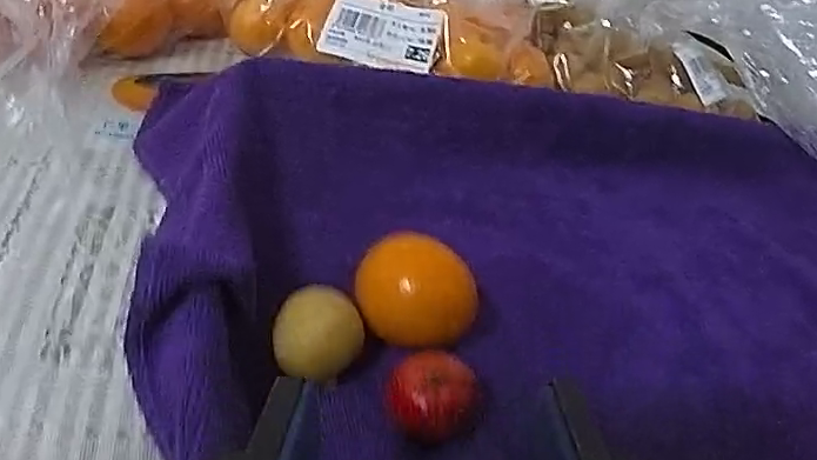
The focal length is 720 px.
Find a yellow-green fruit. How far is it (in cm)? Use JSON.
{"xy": [317, 324], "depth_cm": 18.5}
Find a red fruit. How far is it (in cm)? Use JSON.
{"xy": [428, 387], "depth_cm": 17.7}
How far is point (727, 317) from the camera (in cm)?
24.9
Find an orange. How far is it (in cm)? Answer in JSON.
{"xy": [415, 292], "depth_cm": 19.4}
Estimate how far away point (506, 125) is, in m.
0.30
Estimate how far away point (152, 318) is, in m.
0.16
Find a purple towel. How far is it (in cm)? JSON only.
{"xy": [670, 260], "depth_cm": 27.4}
